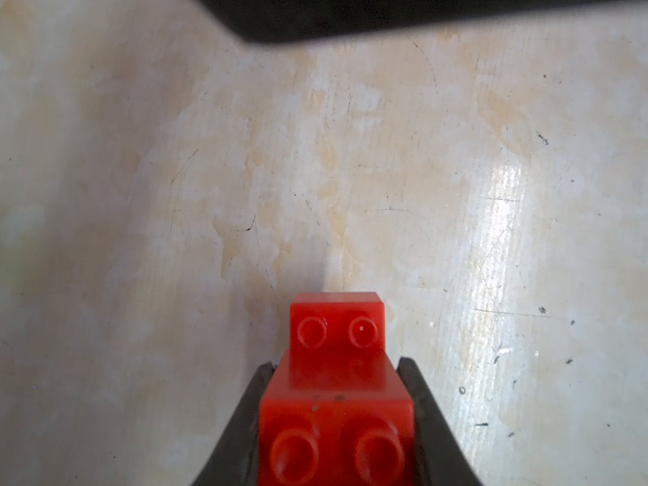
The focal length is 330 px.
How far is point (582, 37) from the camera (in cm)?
17.6
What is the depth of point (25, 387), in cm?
16.3
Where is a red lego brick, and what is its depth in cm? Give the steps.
Position in the image: (337, 404)
Edge pixels: (262, 398), (411, 398)
Size in pixels = 411 - 262 = 149 px
Real size ~ 3.1 cm
Distance = focal length * real size / size in pixels = 330 * 3.1 / 149 = 6.9 cm
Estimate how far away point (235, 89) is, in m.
0.17
